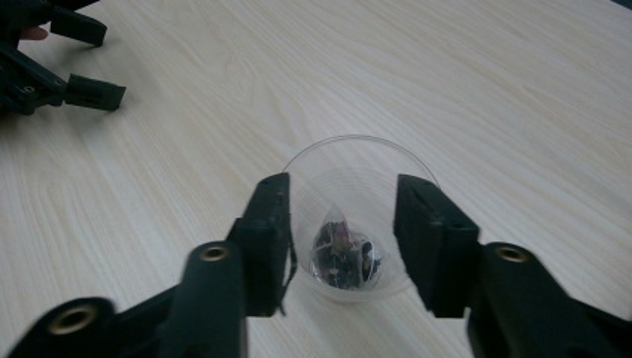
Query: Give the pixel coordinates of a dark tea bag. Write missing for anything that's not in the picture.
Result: (343, 258)
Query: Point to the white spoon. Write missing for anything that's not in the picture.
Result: missing
